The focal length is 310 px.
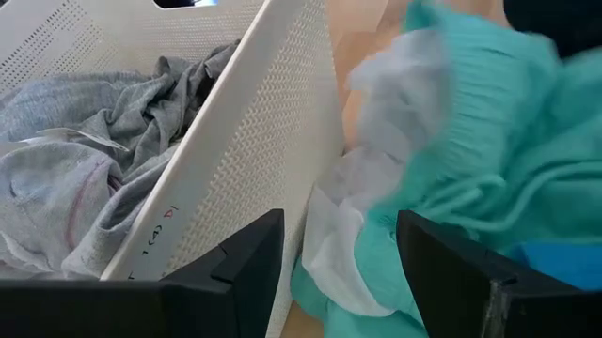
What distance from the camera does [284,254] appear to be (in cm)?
23.6

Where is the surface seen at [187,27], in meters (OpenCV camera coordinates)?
(-0.113, -0.141, 0.294)

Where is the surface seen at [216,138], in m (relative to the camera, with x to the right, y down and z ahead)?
(-0.037, -0.015, 0.131)

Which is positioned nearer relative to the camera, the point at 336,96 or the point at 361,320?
the point at 361,320

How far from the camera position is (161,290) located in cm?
3.7

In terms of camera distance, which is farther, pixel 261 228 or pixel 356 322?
pixel 356 322

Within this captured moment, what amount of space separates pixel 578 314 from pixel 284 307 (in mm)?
234

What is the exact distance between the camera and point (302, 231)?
26.2 centimetres

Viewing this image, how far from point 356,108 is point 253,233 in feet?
1.038

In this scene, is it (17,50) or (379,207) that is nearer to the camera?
(379,207)

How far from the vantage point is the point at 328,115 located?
267 mm

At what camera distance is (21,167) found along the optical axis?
0.498ft

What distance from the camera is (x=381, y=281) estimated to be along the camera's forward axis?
18.4cm

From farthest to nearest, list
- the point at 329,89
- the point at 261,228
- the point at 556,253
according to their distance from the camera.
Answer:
the point at 329,89 → the point at 556,253 → the point at 261,228

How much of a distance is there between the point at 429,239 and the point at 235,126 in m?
0.098

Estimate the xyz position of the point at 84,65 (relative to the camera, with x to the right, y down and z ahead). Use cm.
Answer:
(-23.7, -11.5, 32.5)

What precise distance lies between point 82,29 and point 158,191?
32.1 centimetres

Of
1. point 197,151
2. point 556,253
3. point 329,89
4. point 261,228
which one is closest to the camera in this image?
point 261,228

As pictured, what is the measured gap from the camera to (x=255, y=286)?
2.91 inches

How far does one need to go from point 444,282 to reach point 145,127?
259mm

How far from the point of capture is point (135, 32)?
0.319 meters

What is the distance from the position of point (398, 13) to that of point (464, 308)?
1.566 ft

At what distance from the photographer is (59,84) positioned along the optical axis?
25.6 cm
